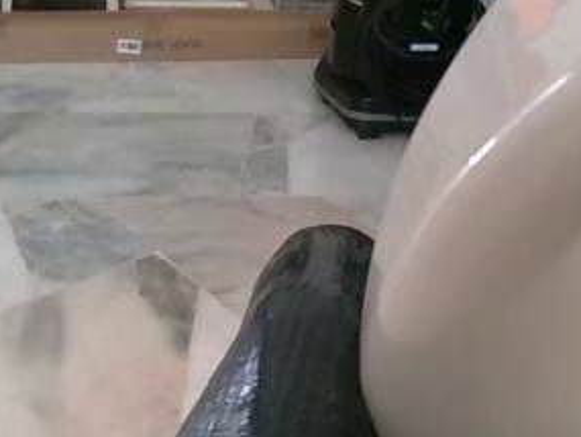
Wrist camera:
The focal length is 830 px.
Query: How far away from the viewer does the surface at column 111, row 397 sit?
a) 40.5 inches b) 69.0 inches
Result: a)
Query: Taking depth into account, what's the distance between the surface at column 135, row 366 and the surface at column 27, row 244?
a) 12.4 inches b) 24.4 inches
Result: a)
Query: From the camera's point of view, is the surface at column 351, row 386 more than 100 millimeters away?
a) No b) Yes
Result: a)
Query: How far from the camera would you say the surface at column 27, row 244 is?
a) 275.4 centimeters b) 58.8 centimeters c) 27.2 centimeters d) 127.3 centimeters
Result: d)
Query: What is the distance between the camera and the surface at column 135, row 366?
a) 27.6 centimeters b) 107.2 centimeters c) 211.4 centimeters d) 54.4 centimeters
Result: b)
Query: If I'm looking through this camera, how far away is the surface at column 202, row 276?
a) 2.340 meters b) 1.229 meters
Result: b)
